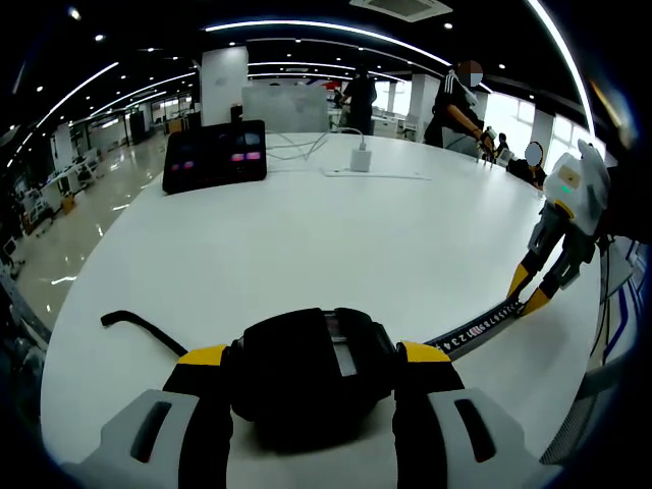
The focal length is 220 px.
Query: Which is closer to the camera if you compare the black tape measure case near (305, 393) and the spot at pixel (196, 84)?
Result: black tape measure case near (305, 393)
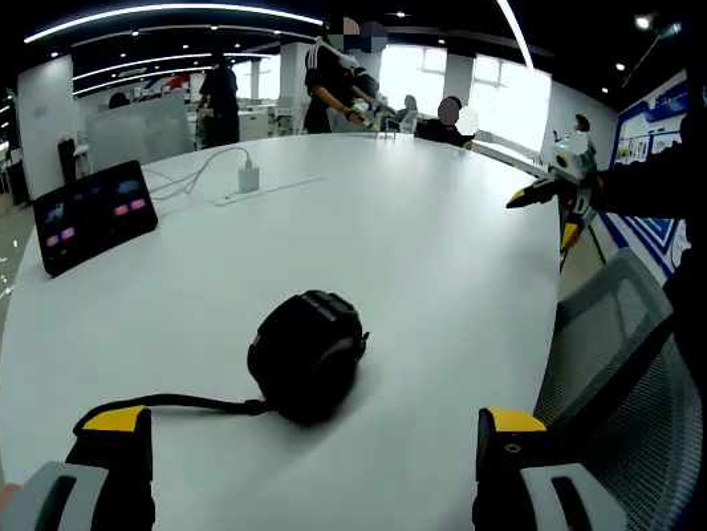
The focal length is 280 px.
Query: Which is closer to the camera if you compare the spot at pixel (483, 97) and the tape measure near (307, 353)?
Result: tape measure near (307, 353)
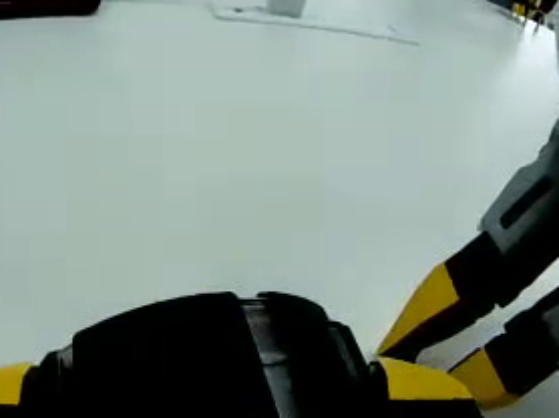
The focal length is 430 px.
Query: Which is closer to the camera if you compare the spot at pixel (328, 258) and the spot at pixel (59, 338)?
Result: spot at pixel (59, 338)
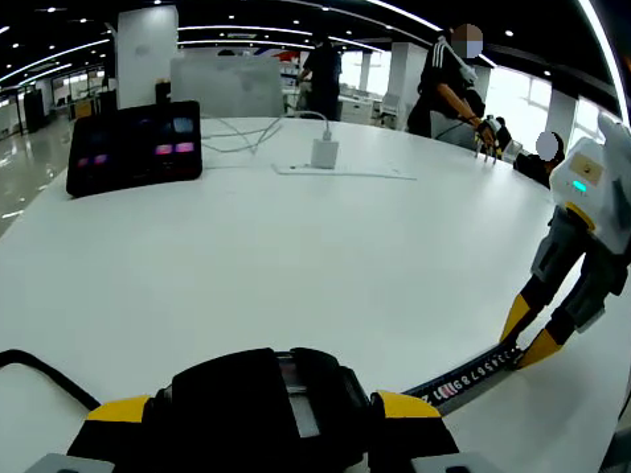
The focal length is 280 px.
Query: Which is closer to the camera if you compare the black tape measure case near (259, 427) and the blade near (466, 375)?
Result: black tape measure case
